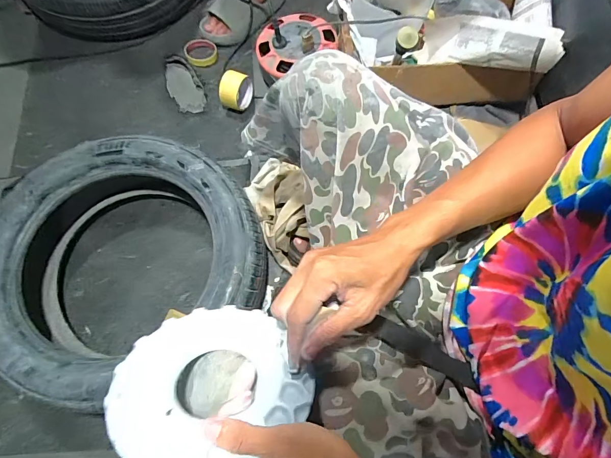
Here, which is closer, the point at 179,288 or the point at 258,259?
the point at 258,259

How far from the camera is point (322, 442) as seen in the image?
0.826ft

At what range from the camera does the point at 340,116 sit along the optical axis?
387mm

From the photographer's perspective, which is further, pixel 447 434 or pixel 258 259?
pixel 258 259

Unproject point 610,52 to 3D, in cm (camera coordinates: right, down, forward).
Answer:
(60.2, -34.6, 69.7)

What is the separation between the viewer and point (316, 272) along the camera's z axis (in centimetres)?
30.0

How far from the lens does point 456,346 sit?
0.379 m

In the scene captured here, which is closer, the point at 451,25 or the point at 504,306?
the point at 504,306

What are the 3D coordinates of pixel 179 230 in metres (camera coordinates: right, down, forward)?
(-0.289, 0.006, 0.837)

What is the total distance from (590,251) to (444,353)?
18.2 cm

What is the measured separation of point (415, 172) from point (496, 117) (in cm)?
70.6

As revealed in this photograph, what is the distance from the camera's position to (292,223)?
0.724 m

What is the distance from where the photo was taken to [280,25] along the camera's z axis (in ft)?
2.989

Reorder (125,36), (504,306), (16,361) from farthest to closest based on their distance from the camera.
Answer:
(125,36)
(16,361)
(504,306)

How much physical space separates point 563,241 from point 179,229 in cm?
74.6

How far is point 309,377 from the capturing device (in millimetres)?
320

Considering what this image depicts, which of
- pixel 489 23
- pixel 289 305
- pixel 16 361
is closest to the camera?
pixel 289 305

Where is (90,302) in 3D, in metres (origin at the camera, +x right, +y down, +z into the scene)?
(-0.466, 0.162, 0.791)

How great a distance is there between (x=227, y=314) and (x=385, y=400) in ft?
0.593

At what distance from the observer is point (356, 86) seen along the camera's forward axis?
39.1 cm

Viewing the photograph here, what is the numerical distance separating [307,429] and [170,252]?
0.650 metres

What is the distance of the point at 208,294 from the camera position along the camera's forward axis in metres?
0.625

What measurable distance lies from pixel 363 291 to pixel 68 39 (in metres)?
1.193
